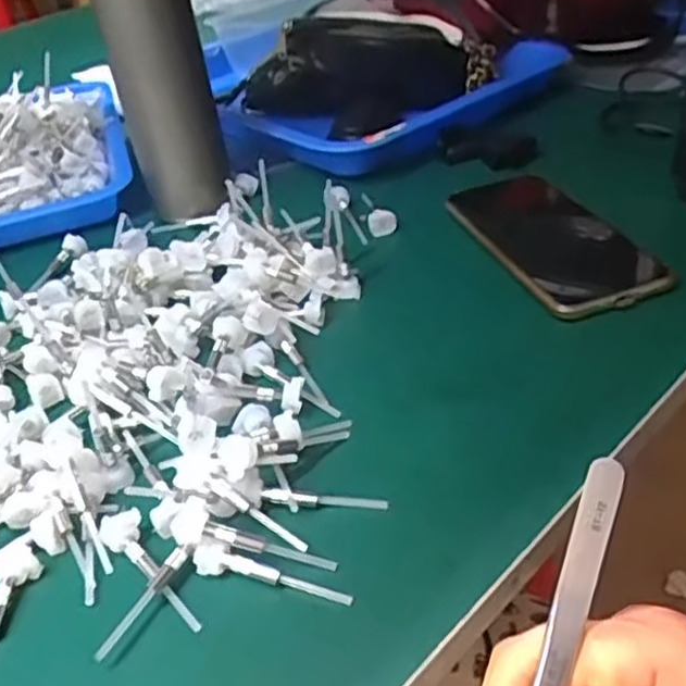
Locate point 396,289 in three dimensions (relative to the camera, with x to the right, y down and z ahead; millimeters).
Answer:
(34, -34, 483)

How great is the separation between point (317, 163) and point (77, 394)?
0.293 meters

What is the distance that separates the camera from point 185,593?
31.0 centimetres

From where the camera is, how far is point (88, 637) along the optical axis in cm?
30.2

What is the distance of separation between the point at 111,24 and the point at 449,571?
1.385 feet

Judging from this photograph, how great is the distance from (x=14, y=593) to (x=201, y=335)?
17.2 centimetres

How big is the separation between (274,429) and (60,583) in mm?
113

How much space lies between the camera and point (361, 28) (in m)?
0.602

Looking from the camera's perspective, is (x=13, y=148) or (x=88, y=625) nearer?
(x=88, y=625)

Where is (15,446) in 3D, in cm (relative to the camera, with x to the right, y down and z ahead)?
(-16.2, 5.1, 37.7)

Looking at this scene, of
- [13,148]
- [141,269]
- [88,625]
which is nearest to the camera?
[88,625]

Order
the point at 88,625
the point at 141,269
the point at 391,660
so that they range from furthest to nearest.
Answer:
the point at 141,269
the point at 88,625
the point at 391,660

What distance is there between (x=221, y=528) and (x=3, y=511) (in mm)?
108

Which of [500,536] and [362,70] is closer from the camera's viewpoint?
[500,536]

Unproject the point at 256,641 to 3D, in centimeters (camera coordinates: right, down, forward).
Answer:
(-3.3, 11.5, 29.2)

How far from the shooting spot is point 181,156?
22.34 inches

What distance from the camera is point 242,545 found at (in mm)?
315

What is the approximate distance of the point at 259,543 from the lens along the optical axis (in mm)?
316

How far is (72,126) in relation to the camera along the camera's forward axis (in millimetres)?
676

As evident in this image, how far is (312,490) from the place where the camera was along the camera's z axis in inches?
13.57

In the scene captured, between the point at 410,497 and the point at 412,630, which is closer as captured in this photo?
the point at 412,630

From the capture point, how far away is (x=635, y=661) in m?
0.213

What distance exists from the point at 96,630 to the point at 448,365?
21.9 cm
